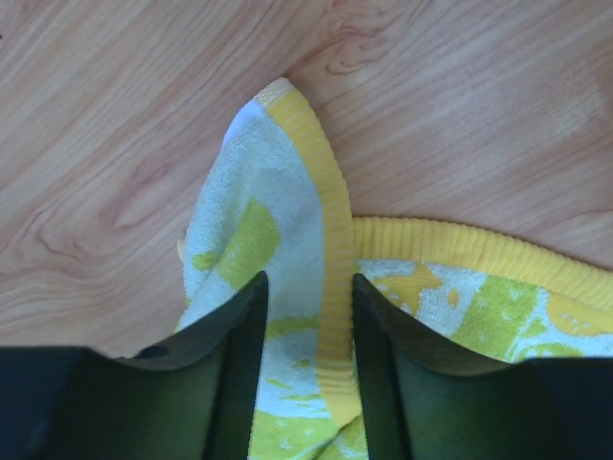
hmm, the towel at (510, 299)... left of my hand or right? Return JSON.

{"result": "right"}

